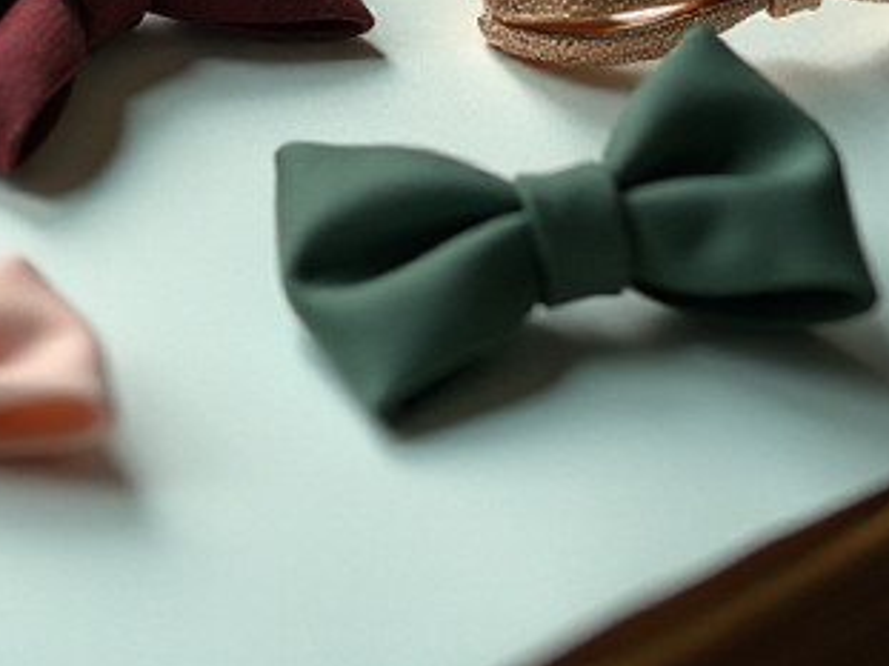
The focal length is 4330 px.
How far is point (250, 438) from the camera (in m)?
0.52
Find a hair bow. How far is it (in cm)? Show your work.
Location: (570, 232)
Endpoints: (284, 272), (838, 181)
Size in pixels = sqrt((838 - 284)^2 + (272 - 181)^2) = 561 px
Actual size ≈ 6.8 cm
Depth = focal length * actual size / size in pixels = 4330 * 6.8 / 561 = 52.5 cm
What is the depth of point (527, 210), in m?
0.53
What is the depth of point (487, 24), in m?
0.58
